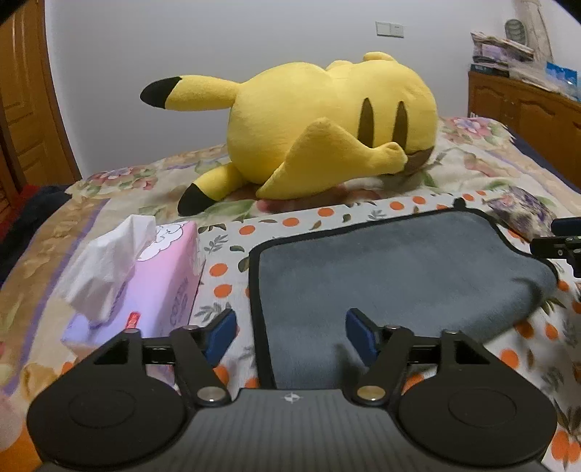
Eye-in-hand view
Depth estimate for the pink tissue box at <160, 276>, please.
19.7cm.
Checking: how far is the grey towel at <392, 269> from the big yellow plush toy at <327, 127>?
18.4cm.
I'm trying to tell which is farther from the camera, the grey towel at <392, 269> or the bed at <472, 163>.
The bed.
Checking: how far is the big yellow plush toy at <327, 127> from my camera right now?
30.0cm.
the camera and the spot at pixel <203, 120> less than 200cm apart?
Yes.
What's the depth to the spot at pixel <384, 46>?
111.5cm.
